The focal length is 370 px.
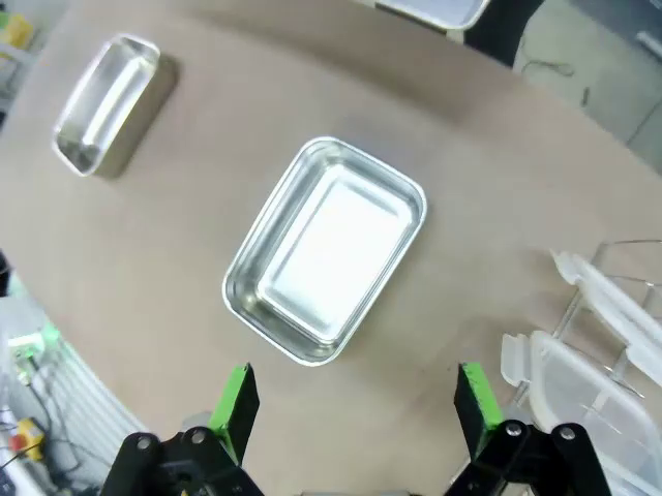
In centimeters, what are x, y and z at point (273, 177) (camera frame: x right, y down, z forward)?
(-6.1, -8.5, 38.9)

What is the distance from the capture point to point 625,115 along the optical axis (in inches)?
40.86

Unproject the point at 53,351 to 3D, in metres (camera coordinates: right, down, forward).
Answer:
(-0.593, 0.203, 0.628)

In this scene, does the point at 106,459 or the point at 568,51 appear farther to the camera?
the point at 568,51

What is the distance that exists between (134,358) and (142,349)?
0.019 meters

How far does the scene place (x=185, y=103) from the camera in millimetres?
418

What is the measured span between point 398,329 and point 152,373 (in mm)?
305

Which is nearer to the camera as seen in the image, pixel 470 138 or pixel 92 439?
pixel 470 138

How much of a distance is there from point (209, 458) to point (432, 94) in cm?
37.6

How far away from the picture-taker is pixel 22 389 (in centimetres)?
66.5

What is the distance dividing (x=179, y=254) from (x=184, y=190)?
7.5 centimetres

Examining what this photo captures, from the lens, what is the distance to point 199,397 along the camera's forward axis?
15.83 inches

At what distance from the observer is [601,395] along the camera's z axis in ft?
0.996

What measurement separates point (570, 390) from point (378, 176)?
29.4cm

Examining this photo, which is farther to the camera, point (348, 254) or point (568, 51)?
point (568, 51)

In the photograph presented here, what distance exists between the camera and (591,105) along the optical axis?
1.075 m

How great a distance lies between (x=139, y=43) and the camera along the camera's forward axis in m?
0.390

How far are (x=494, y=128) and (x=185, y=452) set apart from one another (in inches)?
14.77

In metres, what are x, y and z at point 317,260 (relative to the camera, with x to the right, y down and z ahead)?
(-0.014, 0.004, 0.374)

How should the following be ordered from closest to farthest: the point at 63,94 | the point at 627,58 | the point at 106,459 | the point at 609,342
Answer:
the point at 609,342
the point at 63,94
the point at 106,459
the point at 627,58

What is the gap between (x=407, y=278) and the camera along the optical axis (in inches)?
14.02

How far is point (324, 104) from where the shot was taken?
0.380 meters

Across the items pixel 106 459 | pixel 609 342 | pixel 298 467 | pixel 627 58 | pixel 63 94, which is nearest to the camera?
pixel 609 342
